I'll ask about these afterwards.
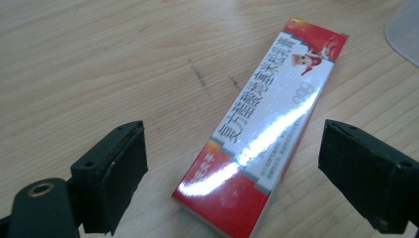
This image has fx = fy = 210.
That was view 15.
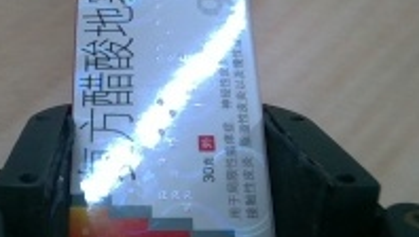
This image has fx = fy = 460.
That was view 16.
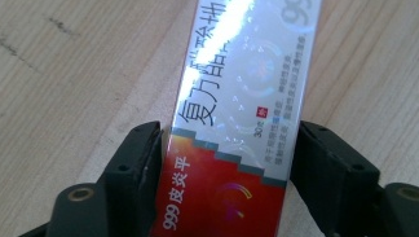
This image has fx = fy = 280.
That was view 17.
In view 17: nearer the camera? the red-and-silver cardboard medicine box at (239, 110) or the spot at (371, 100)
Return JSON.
{"result": "red-and-silver cardboard medicine box at (239, 110)"}
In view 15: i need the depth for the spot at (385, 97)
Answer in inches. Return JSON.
{"result_in": 5.6}
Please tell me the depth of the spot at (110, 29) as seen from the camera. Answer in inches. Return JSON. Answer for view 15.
{"result_in": 7.4}
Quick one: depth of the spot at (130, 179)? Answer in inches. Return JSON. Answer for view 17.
{"result_in": 2.6}
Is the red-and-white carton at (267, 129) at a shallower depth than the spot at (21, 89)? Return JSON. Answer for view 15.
{"result": true}
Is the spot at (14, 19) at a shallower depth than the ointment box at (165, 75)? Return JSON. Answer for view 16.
{"result": false}
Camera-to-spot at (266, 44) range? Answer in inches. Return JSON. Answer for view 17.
{"result_in": 3.3}
